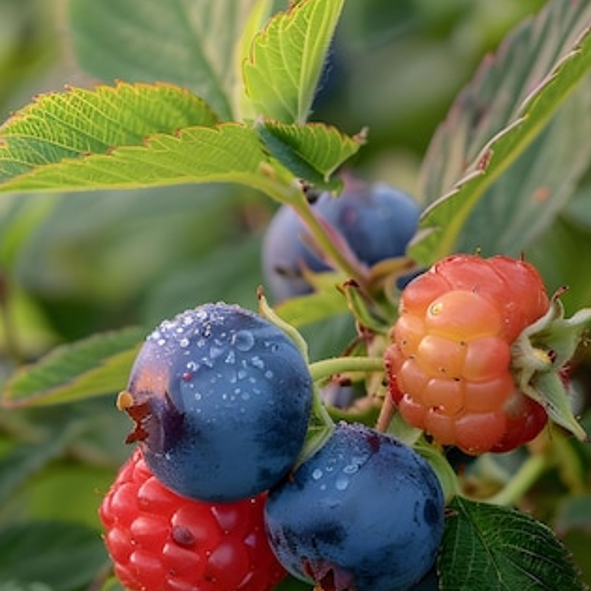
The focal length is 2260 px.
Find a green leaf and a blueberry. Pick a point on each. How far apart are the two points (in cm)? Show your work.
Green leaf: at (531, 87), depth ≈ 20.5 cm
Blueberry: at (218, 404), depth ≈ 17.7 cm
Offset across the image ≈ 4.1 cm
Depth offset = 20.5 - 17.7 = 2.8 cm
Total distance = sqrt(offset across the image^2 + depth offset^2) = sqrt(4.1^2 + 2.8^2) = 5.0 cm
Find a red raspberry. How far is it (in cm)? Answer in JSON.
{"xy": [466, 353], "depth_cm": 18.0}
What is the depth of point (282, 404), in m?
0.18
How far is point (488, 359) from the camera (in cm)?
18.1
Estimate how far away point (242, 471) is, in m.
0.18
